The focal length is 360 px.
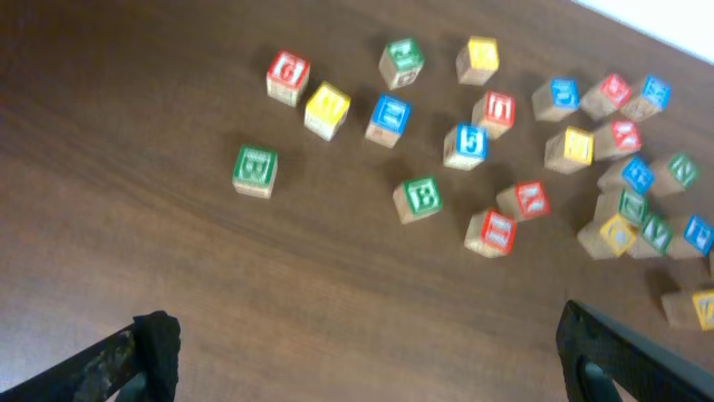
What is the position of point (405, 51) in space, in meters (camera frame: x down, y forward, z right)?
(-0.147, 0.353, 0.047)

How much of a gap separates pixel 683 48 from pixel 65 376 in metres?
0.666

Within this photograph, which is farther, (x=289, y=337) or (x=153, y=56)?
(x=153, y=56)

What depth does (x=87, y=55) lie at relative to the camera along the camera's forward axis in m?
0.328

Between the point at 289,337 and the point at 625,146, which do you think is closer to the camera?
the point at 289,337

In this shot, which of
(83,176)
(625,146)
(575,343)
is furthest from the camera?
(625,146)

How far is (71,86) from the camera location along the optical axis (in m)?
0.319

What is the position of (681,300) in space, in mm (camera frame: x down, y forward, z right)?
(98, 356, 322)

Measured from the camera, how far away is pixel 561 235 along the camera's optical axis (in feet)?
1.209

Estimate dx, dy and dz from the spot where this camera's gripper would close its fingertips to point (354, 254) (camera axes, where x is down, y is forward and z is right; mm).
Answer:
(13, 231, -2)

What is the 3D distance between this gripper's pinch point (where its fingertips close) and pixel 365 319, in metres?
0.229

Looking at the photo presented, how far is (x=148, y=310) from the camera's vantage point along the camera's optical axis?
0.286m

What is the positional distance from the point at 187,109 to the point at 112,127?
0.213ft

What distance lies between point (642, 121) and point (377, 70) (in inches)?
12.74

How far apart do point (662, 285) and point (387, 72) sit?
1.186ft

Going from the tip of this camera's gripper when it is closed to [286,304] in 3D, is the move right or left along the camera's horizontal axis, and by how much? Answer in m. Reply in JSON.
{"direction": "left", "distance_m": 0.059}

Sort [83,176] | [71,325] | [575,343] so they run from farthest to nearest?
1. [83,176]
2. [71,325]
3. [575,343]

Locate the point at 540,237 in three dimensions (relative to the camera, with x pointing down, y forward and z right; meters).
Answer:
(0.035, 0.364, 0.185)

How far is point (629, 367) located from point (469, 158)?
0.285 meters

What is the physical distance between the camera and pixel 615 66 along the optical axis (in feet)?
1.446

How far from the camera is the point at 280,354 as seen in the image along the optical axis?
11.61 inches

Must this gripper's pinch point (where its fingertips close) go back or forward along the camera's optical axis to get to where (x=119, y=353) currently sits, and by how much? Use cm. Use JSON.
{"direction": "back", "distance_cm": 2.3}

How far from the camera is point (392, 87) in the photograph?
37.3 centimetres

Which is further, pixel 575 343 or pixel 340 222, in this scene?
pixel 340 222

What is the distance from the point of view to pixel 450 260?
34.1cm

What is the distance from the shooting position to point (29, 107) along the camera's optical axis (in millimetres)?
308

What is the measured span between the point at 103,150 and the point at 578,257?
459 millimetres
